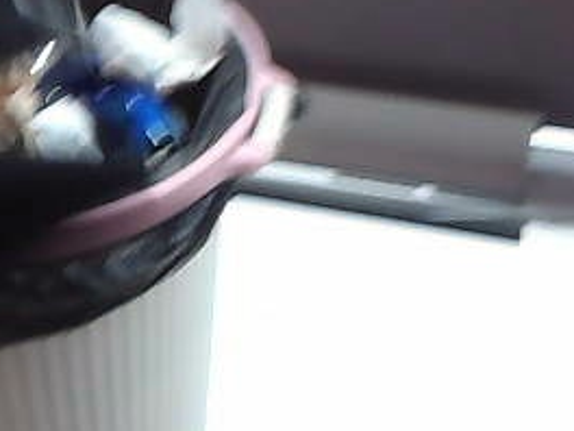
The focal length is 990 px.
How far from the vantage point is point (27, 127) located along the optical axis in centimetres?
41.4

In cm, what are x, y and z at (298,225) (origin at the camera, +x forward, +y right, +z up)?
(78.3, 0.9, -0.8)

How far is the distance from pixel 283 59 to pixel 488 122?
0.609ft

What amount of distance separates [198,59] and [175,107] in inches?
1.05

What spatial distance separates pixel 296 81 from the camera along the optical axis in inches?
34.49

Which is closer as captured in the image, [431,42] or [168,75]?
[168,75]

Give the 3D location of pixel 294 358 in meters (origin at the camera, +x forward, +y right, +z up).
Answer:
(0.672, 0.005, -0.096)

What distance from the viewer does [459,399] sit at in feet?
2.125

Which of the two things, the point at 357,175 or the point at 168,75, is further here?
the point at 357,175

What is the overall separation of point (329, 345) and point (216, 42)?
11.25 inches

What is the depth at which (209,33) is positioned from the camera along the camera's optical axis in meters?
0.462

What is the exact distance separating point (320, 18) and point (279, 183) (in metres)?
0.146

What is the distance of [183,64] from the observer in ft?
1.474

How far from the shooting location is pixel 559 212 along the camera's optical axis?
0.807m

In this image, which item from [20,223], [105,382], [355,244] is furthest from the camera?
[355,244]

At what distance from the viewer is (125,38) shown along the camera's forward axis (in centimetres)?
45.3

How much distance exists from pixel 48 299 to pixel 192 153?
0.264ft

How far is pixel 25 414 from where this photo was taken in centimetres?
43.3

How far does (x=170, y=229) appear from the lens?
382 mm

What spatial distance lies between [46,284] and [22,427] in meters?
0.106

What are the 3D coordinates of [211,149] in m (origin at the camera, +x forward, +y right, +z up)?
(0.395, -0.030, 0.027)

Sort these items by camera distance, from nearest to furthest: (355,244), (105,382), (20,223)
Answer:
(20,223)
(105,382)
(355,244)

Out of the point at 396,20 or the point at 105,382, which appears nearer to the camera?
the point at 105,382
